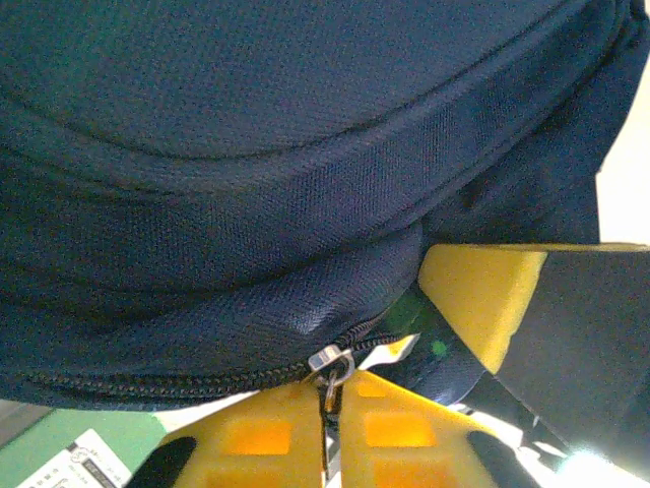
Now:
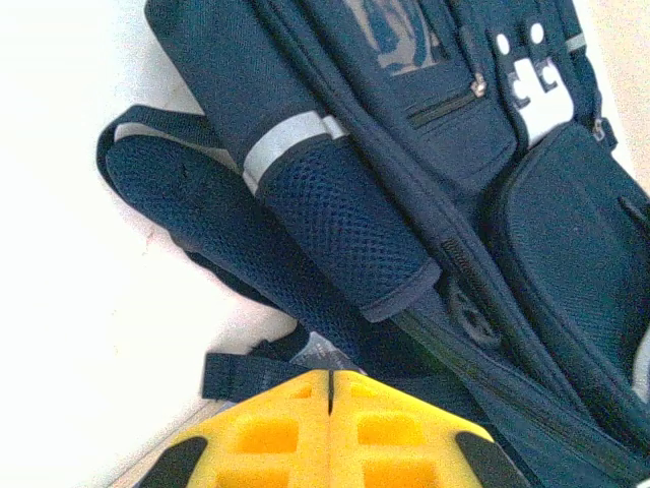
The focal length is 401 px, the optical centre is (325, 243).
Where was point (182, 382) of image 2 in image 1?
out of view
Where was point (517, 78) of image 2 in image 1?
out of view
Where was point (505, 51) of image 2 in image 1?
out of view
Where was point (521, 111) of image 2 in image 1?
out of view
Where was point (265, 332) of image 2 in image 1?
out of view
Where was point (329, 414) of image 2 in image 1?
on the gripper
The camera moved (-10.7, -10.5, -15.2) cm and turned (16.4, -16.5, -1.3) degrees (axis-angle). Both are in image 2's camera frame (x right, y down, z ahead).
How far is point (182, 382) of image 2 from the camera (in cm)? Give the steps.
Match in image 1: out of view, so can't triangulate
Depth ~ 22.0 cm
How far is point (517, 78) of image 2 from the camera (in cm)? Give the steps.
Match in image 1: out of view, so can't triangulate
Depth ~ 27.2 cm
